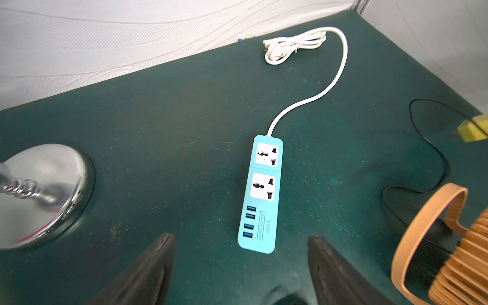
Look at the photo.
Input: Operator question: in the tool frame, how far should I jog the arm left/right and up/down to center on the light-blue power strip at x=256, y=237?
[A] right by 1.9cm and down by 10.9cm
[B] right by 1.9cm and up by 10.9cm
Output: A
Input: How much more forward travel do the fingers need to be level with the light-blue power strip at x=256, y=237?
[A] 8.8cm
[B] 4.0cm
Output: A
